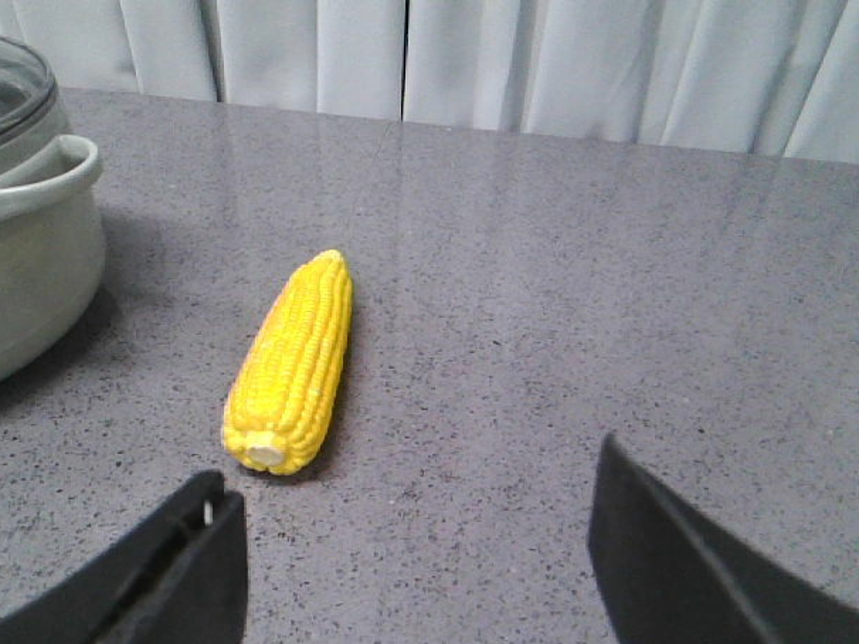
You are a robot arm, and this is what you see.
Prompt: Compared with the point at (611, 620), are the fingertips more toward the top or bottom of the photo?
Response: Top

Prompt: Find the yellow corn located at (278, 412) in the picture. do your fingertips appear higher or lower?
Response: Lower

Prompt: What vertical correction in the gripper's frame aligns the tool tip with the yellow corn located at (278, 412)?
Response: Down: 8.0 cm

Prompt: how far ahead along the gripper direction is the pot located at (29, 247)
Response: Roughly 24.2 cm

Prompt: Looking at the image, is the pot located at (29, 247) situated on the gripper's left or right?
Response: Left

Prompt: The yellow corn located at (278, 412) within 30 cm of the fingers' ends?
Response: Yes

